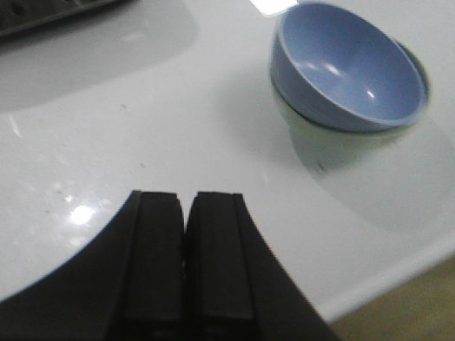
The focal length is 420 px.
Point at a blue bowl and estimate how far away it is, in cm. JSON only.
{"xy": [344, 74], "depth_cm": 41.8}
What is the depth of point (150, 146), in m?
0.409
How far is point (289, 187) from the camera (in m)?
0.372
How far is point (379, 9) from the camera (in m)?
0.518
